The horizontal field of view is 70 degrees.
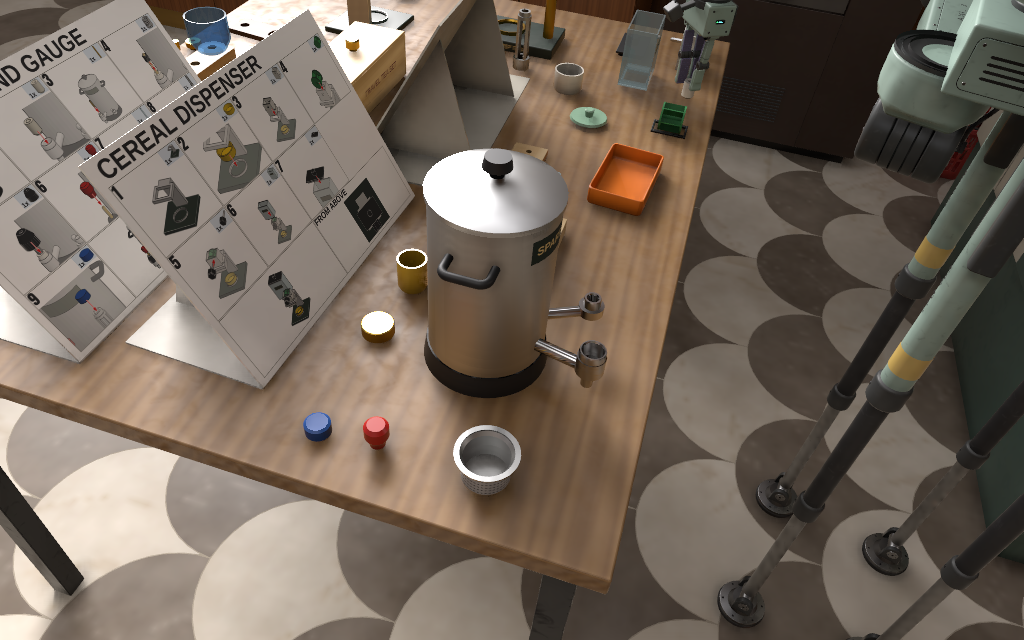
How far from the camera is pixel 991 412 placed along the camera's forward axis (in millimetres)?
1832

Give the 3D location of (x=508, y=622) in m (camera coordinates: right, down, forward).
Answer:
(-0.007, 0.615, 1.482)

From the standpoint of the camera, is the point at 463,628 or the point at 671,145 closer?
the point at 671,145

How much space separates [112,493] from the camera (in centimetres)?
162.5

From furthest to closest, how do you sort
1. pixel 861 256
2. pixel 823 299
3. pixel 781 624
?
1. pixel 861 256
2. pixel 823 299
3. pixel 781 624

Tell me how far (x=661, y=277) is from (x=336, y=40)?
74.8cm

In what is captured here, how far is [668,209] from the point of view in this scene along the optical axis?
116.8 cm

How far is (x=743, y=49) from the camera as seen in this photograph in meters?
2.605

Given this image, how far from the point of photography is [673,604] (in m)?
1.533

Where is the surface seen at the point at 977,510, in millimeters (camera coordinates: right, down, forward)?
(1119, 458, 1751)

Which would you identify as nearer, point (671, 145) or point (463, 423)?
point (463, 423)

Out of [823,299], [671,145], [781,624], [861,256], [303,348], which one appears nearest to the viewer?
[303,348]

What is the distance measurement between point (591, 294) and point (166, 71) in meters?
0.669

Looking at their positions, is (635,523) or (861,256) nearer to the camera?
(635,523)

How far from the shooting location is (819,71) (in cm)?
257.8

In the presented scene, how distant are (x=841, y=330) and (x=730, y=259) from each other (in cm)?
40.7

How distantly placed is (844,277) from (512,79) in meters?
1.441

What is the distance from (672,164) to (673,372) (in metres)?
0.861

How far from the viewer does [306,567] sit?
1.535 metres

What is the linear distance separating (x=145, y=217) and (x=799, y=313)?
1921 millimetres

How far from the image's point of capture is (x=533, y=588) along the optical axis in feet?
5.041

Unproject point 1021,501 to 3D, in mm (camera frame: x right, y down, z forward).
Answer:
(729, 260, 1043)

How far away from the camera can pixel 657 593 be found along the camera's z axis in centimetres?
154.8
